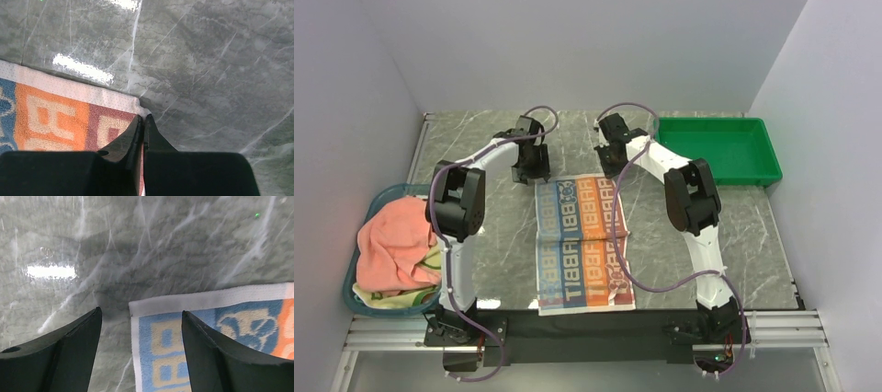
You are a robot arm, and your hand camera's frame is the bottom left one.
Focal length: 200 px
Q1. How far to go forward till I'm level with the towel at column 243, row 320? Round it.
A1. 1 cm.

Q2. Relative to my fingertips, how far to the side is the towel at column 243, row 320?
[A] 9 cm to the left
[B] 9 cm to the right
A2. [B] 9 cm to the right

